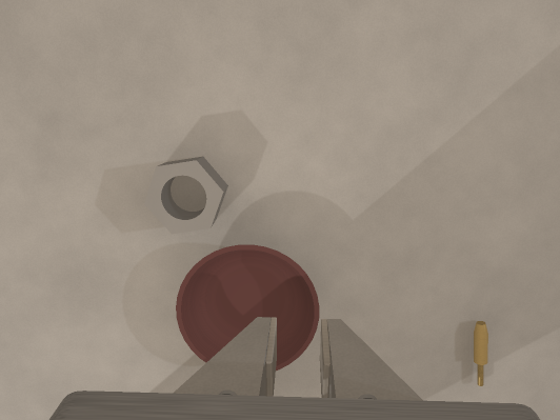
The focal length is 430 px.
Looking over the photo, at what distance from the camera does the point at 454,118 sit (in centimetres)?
24.9

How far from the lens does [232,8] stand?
9.37 inches

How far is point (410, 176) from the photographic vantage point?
0.842 feet

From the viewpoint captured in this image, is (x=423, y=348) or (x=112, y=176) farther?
(x=423, y=348)

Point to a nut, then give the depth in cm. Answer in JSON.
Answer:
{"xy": [166, 203], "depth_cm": 24.9}

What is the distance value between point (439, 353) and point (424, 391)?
1.17 inches

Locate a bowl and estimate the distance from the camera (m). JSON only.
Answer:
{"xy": [245, 296], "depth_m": 0.271}

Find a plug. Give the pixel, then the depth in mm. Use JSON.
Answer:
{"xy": [480, 350], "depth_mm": 273}

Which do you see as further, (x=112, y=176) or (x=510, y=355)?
(x=510, y=355)

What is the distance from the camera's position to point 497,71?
24.3 cm

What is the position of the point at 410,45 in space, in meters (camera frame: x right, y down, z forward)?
(0.072, -0.091, 0.240)

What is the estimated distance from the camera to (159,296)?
276 mm

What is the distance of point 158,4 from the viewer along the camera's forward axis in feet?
0.781

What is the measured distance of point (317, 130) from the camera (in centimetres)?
25.1

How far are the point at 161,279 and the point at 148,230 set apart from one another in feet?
0.107

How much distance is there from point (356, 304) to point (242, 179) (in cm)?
10.7

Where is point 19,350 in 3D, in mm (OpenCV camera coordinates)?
(-170, 91, 286)

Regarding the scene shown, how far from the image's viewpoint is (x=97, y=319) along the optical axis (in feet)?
0.919

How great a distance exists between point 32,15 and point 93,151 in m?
0.076
